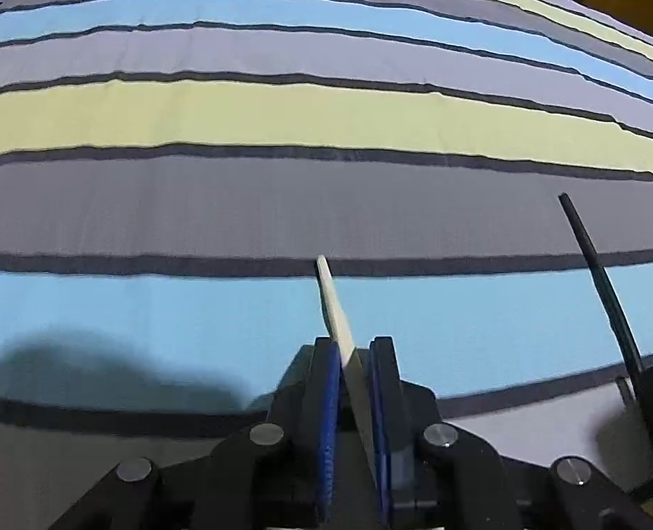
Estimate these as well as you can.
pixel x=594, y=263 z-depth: 16 centimeters
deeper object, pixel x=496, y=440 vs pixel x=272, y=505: Pixel x=496, y=440
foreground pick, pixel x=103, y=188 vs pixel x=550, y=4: Pixel x=103, y=188
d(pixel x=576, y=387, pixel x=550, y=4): 40 centimeters
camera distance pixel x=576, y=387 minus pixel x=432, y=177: -4 centimeters
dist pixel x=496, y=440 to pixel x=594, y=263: 9 centimeters
